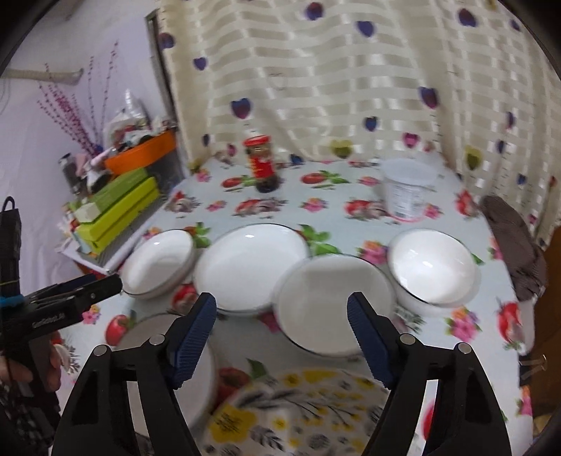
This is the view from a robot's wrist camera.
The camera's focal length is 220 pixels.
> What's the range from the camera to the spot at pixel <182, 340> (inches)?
Around 2.7in.
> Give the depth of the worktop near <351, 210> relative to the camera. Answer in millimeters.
404mm, roughly.
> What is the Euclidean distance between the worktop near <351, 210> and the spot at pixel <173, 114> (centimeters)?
Best guess: 70.5cm.
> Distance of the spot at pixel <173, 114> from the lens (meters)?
Approximately 0.630m.
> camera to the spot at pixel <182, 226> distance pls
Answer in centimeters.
I'd estimate 48.5cm.
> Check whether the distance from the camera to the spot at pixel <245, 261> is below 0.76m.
Yep
